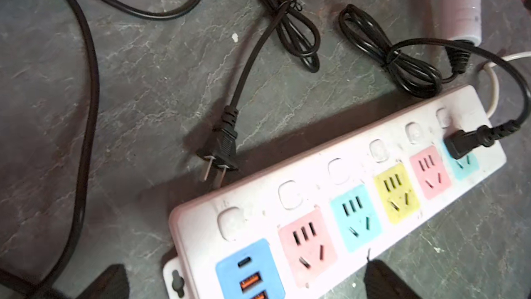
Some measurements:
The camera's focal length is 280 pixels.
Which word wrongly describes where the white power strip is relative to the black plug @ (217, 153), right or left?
left
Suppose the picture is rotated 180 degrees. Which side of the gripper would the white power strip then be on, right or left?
left
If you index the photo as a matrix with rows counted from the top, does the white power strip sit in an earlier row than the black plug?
no
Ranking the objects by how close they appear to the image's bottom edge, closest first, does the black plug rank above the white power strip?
no
